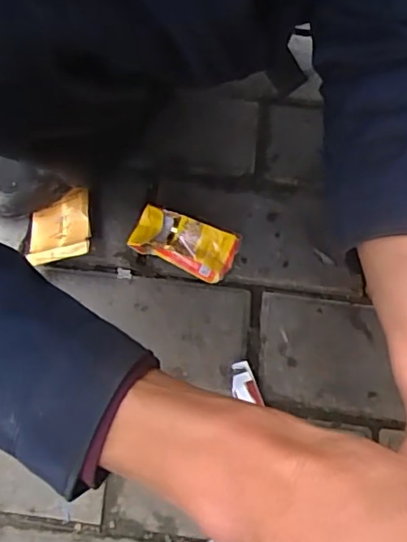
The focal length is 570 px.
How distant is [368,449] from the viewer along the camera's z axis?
0.243m

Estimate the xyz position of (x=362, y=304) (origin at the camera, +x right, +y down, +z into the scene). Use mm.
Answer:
(174, 36, 632)

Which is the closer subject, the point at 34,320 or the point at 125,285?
the point at 34,320

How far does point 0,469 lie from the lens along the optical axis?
21.21 inches

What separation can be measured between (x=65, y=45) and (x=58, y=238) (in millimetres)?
380

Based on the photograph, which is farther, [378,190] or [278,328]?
[278,328]

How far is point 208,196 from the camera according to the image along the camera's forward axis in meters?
0.664

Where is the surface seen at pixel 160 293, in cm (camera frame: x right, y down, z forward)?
(-4.6, 2.4, 61.5)

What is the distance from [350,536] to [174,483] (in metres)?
0.078

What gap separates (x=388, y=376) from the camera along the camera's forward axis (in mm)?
604

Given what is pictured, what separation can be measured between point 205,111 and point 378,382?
385 millimetres

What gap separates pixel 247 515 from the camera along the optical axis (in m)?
0.241

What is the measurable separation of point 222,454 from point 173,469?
24 millimetres

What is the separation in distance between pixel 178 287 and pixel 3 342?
14.16 inches

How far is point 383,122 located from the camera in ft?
1.096

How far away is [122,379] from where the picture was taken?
0.261 m

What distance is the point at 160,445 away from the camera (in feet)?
0.837

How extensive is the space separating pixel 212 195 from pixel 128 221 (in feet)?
0.335

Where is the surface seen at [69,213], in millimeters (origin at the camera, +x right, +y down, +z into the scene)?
(-150, -64, 630)

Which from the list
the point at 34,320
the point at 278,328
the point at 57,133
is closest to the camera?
the point at 34,320

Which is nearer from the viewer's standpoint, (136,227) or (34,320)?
(34,320)

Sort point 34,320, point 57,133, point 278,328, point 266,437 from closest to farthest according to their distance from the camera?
point 266,437 → point 34,320 → point 57,133 → point 278,328

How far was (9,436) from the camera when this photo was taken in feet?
0.866
